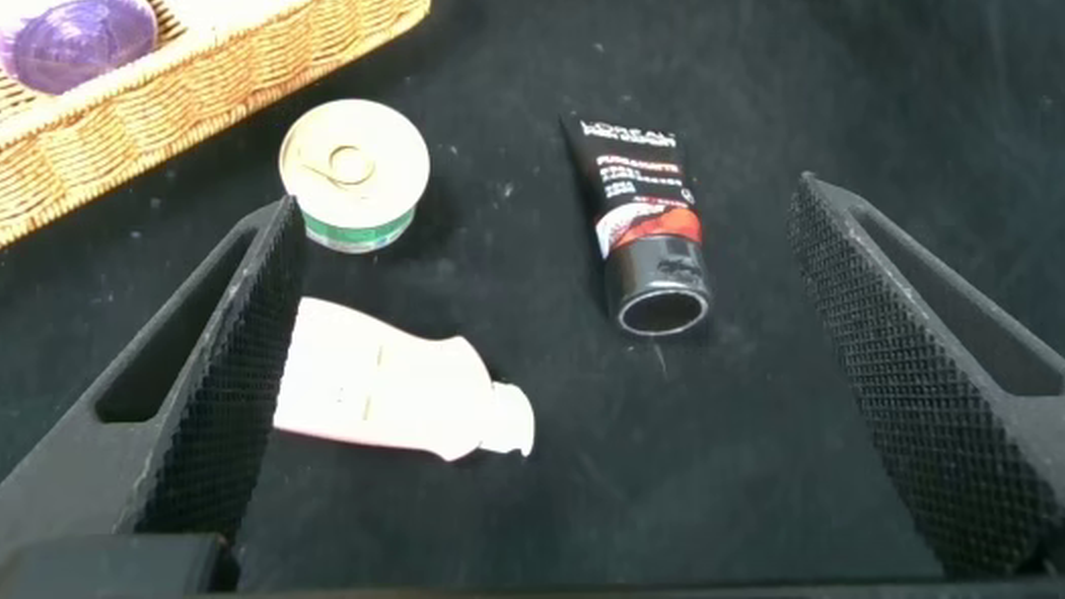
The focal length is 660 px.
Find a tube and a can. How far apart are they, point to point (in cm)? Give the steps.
Tube: at (625, 159), depth ≈ 34.1 cm
Can: at (356, 155), depth ≈ 29.5 cm
Gap in the image plane ≈ 13.0 cm
Depth gap = 34.1 - 29.5 = 4.6 cm
Distance = √(gap in the image plane² + depth gap²) = √(13.0² + 4.6²) = 13.8 cm
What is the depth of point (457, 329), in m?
0.308
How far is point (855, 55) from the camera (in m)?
0.444
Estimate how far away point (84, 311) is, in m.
0.278
